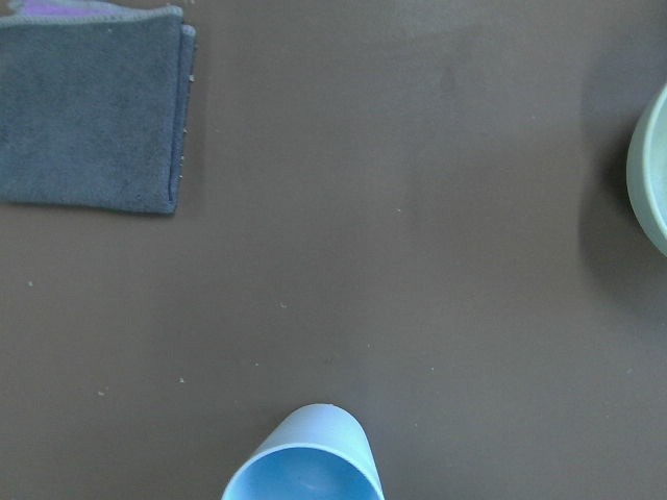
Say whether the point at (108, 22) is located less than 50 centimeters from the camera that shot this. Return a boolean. True
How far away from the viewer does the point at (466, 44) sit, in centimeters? The point at (466, 44) lies at roughly 29.0 centimeters from the camera.
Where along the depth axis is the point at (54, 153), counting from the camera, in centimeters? The point at (54, 153) has a depth from the camera of 30.0 centimeters.
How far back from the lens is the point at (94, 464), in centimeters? In camera coordinates, the point at (94, 464) has a depth of 30.8 centimeters.
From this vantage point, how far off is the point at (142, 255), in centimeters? The depth of the point at (142, 255) is 30.6 centimeters.
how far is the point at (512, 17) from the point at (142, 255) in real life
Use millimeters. From the point at (142, 255) to the point at (512, 17) it is 270 millimeters.
